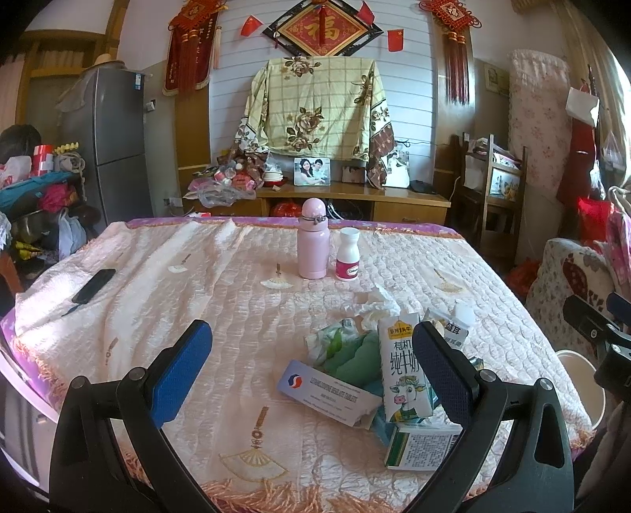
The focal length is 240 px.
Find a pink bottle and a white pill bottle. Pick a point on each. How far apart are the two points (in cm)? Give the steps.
Pink bottle: at (313, 239), depth ≈ 48.2 cm
White pill bottle: at (348, 260), depth ≈ 49.6 cm
Difference across the image ≈ 8.3 cm
Depth difference = 49.6 − 48.2 = 1.4 cm
Straight-line distance = √(difference across the image² + depth difference²) = √(8.3² + 1.4²) = 8.4 cm
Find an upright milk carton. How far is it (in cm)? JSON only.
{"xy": [402, 375], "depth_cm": 21.0}
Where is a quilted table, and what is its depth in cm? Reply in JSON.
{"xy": [196, 285], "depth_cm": 48.9}
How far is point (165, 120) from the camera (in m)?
1.597
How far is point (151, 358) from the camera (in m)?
0.297
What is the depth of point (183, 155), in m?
1.731
